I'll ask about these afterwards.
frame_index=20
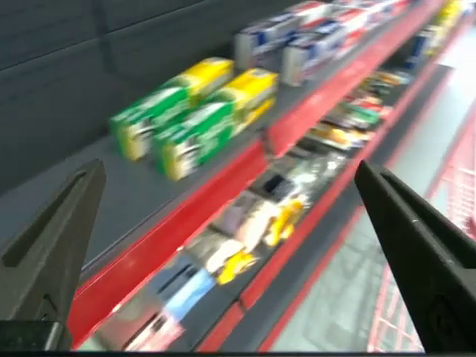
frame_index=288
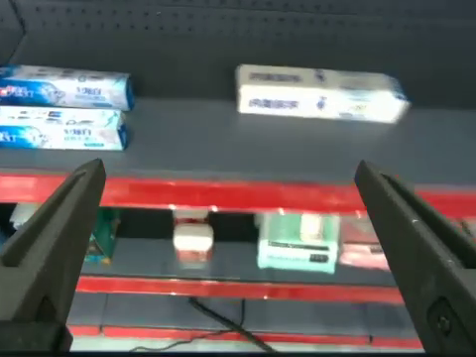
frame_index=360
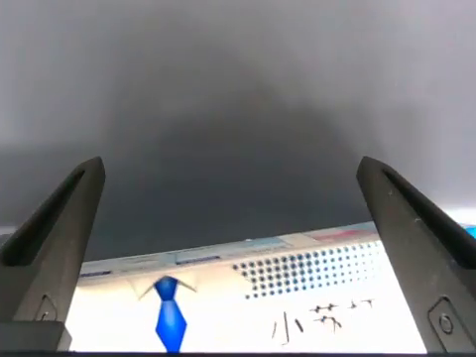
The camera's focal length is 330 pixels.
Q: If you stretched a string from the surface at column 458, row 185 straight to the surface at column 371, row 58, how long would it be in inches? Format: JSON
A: {"estimate_in": 3.3}
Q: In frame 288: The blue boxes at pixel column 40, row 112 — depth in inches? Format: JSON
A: {"estimate_in": 14.3}
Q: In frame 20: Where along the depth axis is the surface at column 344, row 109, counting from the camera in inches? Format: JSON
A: {"estimate_in": 48.4}
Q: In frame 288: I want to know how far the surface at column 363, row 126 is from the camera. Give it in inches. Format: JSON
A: {"estimate_in": 18.1}
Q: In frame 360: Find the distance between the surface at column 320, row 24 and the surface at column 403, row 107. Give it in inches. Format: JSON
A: {"estimate_in": 2.4}
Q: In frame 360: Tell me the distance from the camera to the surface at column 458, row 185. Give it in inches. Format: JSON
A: {"estimate_in": 7.4}
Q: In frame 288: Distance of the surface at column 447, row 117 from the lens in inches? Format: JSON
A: {"estimate_in": 19.2}
